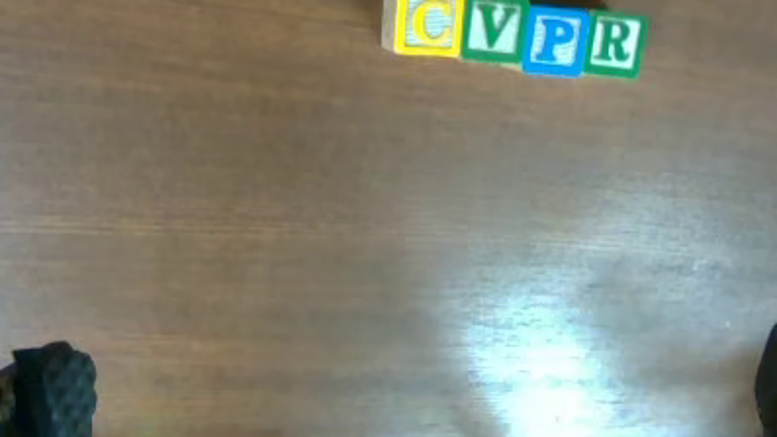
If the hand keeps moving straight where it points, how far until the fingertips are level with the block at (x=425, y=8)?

20.2 cm

